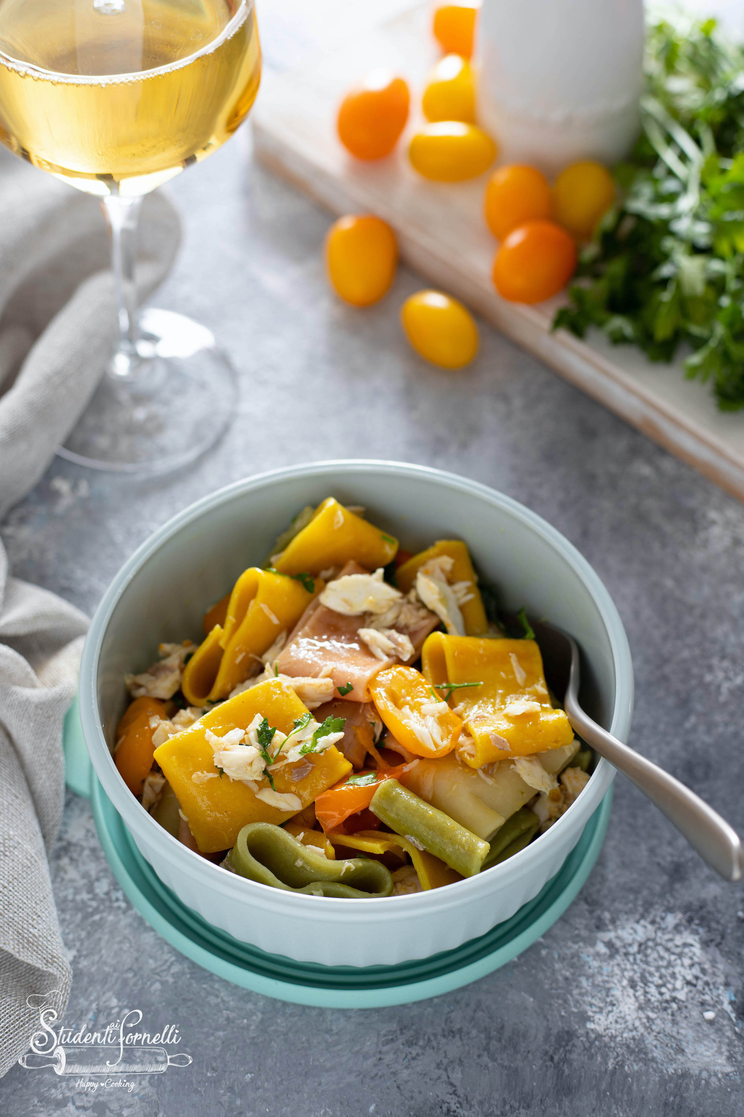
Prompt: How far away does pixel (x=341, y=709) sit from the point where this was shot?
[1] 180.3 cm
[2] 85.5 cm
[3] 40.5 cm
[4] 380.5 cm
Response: [3]

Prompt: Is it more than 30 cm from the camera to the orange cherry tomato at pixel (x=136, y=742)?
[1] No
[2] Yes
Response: [2]

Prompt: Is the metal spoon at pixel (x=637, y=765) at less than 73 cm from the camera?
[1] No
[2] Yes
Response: [2]

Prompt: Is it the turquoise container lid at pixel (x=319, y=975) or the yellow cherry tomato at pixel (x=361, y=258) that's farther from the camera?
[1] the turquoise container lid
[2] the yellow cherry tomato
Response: [2]

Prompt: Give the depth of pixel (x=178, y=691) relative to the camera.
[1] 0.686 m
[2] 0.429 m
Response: [2]

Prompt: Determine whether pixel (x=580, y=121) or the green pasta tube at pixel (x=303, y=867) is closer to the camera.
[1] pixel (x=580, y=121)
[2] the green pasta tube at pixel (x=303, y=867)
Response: [2]

